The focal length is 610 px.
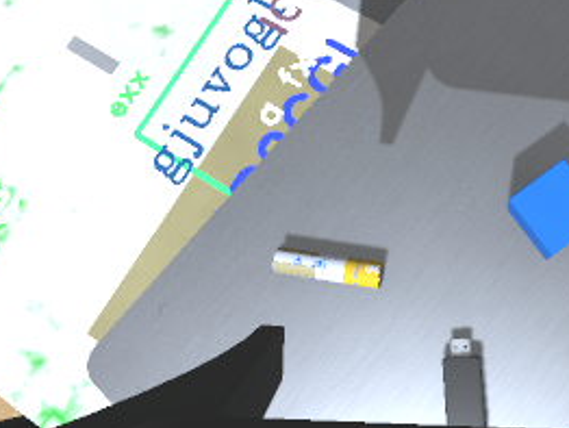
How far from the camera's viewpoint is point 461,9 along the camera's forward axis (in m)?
0.26

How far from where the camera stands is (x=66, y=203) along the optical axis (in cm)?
30.1

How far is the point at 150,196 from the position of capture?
11.36 inches

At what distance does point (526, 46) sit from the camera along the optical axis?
24.3 cm

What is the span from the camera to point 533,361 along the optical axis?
225 mm

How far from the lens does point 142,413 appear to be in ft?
0.36

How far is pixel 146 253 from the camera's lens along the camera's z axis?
28.5cm

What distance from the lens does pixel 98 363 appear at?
0.28m

